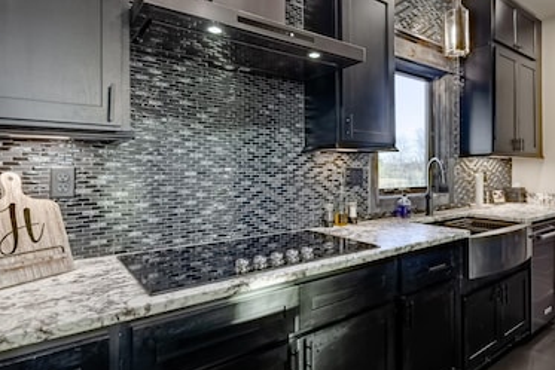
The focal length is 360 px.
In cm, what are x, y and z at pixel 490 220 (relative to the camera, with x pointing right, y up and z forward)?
(166, -28, 257)

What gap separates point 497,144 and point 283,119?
6.80 ft

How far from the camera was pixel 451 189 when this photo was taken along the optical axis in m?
2.98

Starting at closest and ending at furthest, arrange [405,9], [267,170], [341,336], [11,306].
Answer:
[11,306] → [341,336] → [267,170] → [405,9]

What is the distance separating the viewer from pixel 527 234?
2.34 meters

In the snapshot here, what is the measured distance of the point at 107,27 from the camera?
1.33m

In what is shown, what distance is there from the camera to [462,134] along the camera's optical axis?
3.00m

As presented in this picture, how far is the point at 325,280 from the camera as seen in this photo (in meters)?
1.47

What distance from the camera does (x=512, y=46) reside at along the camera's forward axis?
2933 millimetres

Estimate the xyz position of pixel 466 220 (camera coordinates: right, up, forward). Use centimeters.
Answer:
(150, -28, 264)

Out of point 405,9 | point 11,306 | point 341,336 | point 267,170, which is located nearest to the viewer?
point 11,306

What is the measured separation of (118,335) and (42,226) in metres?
0.57

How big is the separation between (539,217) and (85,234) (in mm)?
2931

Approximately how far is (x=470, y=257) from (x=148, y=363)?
1723 millimetres

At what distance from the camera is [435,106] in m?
2.93

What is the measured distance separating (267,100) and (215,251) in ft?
2.82

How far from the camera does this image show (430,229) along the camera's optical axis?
208cm

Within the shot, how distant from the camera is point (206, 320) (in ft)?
4.00

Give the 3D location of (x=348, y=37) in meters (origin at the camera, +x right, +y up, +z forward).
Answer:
(0.41, 0.83, 1.90)

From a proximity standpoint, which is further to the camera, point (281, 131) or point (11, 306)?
point (281, 131)

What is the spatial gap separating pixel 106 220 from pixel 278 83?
1.10 meters

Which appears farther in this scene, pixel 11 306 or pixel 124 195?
pixel 124 195

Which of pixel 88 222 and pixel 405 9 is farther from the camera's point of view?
pixel 405 9
